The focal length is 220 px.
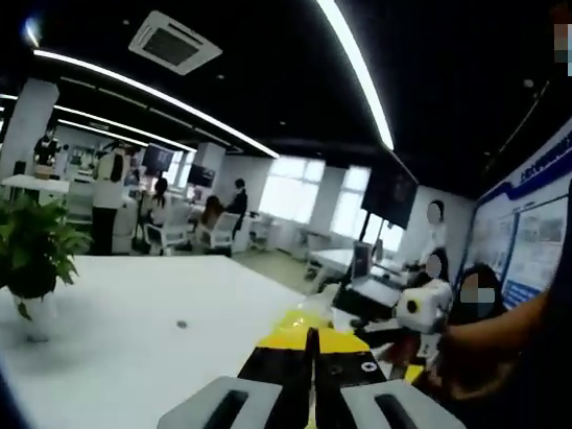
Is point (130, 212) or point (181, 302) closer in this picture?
point (181, 302)

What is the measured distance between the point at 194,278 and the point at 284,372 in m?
1.02

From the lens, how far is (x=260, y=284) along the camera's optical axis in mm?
1127

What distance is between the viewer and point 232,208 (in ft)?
11.48

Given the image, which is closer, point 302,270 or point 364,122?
point 364,122

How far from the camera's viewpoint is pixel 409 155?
139.04 inches

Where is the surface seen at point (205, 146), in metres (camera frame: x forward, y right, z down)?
(5.860, -2.360, -1.937)

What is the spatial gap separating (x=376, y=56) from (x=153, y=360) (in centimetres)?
255.9

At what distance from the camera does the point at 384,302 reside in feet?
3.15

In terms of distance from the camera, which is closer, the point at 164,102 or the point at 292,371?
the point at 292,371

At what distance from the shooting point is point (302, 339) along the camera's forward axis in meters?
0.09

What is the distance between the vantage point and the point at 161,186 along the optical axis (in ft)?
8.47

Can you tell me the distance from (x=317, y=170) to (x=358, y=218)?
1.53 m

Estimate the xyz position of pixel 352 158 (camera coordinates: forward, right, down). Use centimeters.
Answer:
(463.9, 144.5, -126.2)

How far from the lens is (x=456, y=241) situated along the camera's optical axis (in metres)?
3.36

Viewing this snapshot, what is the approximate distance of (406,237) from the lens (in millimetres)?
3992

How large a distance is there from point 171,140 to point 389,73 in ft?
19.52

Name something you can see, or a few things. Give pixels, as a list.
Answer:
- potted plant (26, 248)
